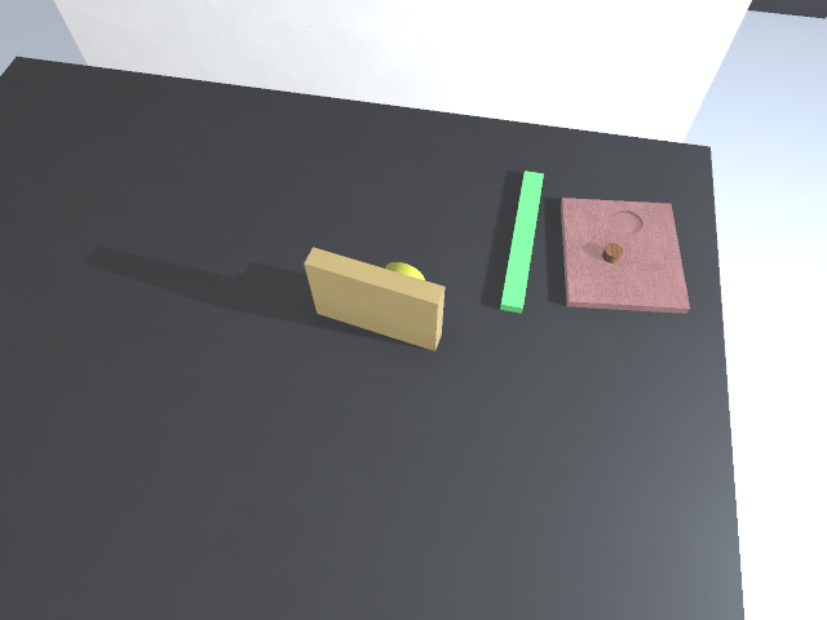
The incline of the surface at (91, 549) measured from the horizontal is 0 deg.
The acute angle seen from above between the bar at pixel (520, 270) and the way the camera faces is 13 deg.
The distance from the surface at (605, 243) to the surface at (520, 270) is 0.119 meters.
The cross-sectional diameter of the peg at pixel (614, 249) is 0.022 meters.
